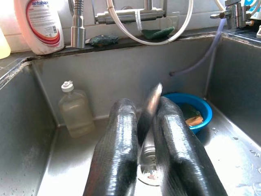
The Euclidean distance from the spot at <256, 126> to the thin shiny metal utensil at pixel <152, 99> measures 16.6 in.
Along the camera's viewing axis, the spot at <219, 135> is 17.1 in out.
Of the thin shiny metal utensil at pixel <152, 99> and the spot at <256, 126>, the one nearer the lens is the thin shiny metal utensil at pixel <152, 99>.
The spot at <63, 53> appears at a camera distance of 16.2 in.
